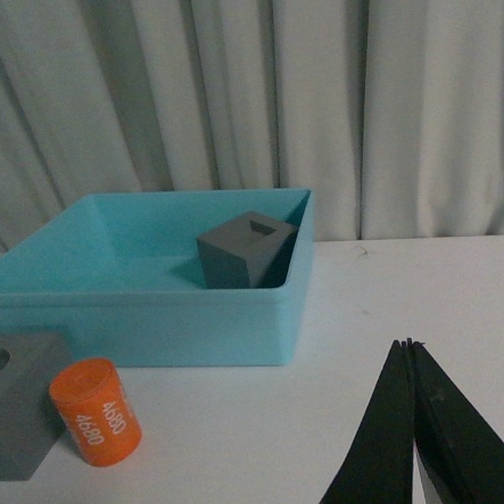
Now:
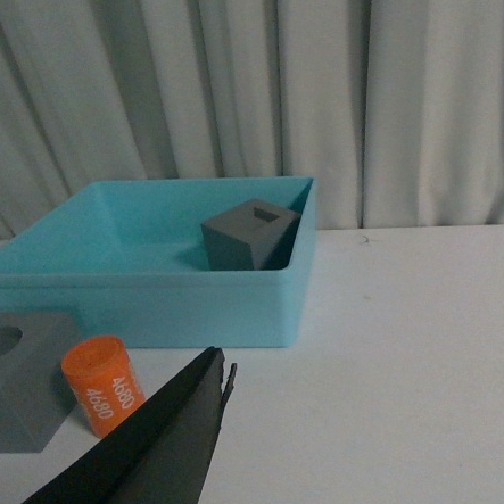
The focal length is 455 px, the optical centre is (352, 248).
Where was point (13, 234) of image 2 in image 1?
[5, 248]
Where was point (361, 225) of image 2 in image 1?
[359, 237]
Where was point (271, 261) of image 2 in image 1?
[267, 276]
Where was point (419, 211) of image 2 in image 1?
[418, 221]
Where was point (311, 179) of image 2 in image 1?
[308, 190]
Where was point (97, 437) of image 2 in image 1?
[88, 463]
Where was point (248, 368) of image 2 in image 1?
[245, 388]
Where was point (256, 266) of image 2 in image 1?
[252, 282]
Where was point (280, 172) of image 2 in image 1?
[277, 183]
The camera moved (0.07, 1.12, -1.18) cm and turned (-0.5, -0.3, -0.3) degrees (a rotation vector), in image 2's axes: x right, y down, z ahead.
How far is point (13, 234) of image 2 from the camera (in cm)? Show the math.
In image 1: (5, 248)
Lens distortion: too large to triangulate
Depth by eye ≈ 72.4 cm
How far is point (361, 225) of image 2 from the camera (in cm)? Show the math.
In image 1: (359, 237)
Lens distortion: small
With the camera's turn undone = (359, 237) rotated by (0.5, 0.3, 0.3) degrees = (361, 233)
Parallax in y = 233 − 225 = 8 px, too small to triangulate
Depth by eye ≈ 71.7 cm
